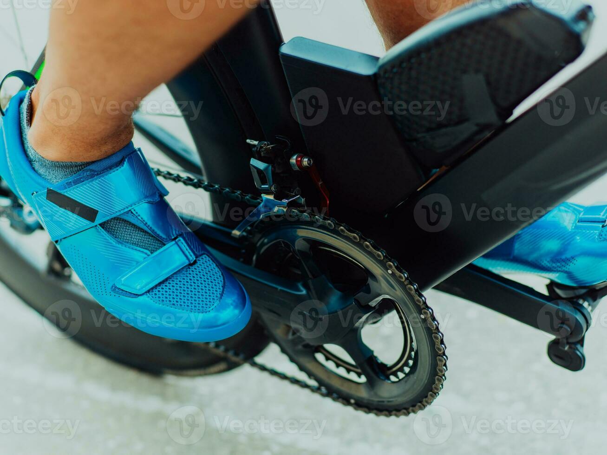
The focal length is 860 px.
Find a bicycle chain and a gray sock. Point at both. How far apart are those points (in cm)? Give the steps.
Bicycle chain: at (366, 245), depth ≈ 67.7 cm
Gray sock: at (73, 168), depth ≈ 69.7 cm
Offset across the image ≈ 24.4 cm
Depth offset = 69.7 - 67.7 = 2.0 cm
Straight-line distance = √(offset across the image² + depth offset²) = √(24.4² + 2.0²) = 24.5 cm
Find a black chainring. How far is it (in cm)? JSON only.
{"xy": [375, 304], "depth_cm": 72.4}
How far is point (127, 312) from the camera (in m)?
0.729
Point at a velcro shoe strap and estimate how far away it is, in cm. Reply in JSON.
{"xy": [96, 197], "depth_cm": 69.8}
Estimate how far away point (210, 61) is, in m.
0.711
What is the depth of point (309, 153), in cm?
70.2
